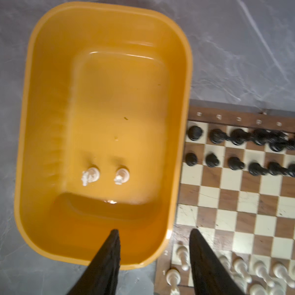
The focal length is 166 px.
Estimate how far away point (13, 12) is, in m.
0.229
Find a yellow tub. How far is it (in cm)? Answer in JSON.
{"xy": [104, 76], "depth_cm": 22.6}
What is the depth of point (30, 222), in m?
0.177
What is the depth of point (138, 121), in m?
0.226
